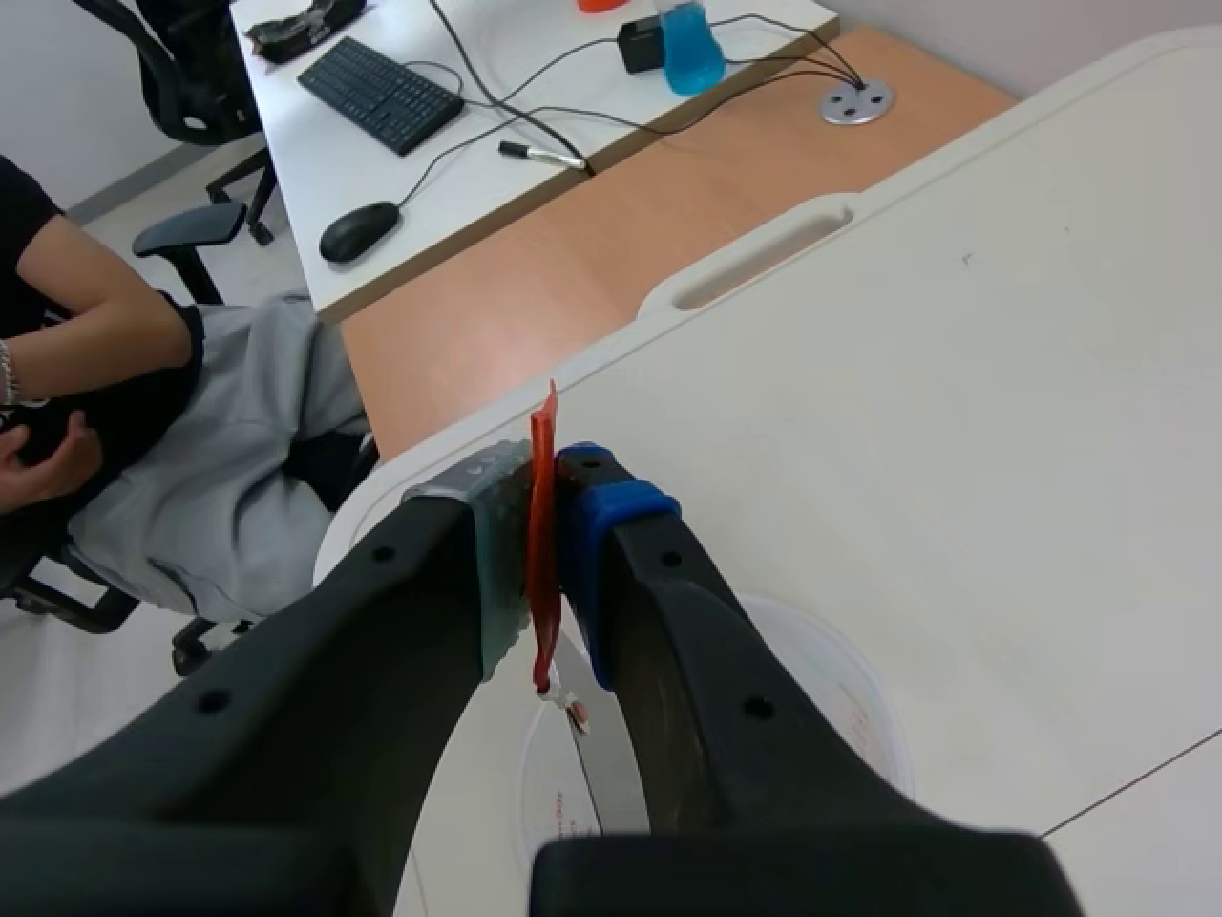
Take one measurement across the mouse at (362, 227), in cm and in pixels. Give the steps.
True size: about 10.6 cm
Edges: (321, 255), (396, 205)
Size in pixels = sqrt((396 - 321)^2 + (255 - 205)^2) = 90 px
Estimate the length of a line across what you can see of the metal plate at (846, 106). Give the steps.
True size: about 7.3 cm
Edges: (821, 102), (892, 102)
Size in pixels = 892 - 821 = 71 px
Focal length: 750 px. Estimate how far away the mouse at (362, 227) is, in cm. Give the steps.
Distance = focal length * true size / size in pixels = 750 * 10.6 / 90 = 88.3 cm
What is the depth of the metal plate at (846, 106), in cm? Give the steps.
Distance = focal length * true size / size in pixels = 750 * 7.3 / 71 = 77.1 cm
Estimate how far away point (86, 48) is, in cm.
249.0
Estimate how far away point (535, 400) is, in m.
0.371
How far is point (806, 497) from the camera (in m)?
0.303
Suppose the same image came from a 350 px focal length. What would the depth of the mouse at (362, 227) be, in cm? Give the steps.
Distance = focal length * true size / size in pixels = 350 * 10.6 / 90 = 41.2 cm
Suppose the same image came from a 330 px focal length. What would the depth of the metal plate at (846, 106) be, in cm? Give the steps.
Distance = focal length * true size / size in pixels = 330 * 7.3 / 71 = 33.9 cm
